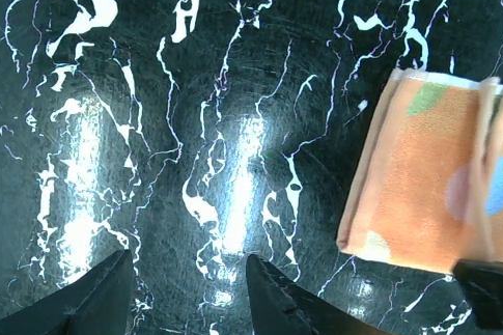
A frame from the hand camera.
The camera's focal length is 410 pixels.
how far left or right do the fingers have to go to be in line with the orange towel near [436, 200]
Tell me briefly. -> Looks like 16.4cm right.
How far away along the pointing direction is the orange towel from the gripper fingertips? Tell me briefly. -> About 9.9cm.
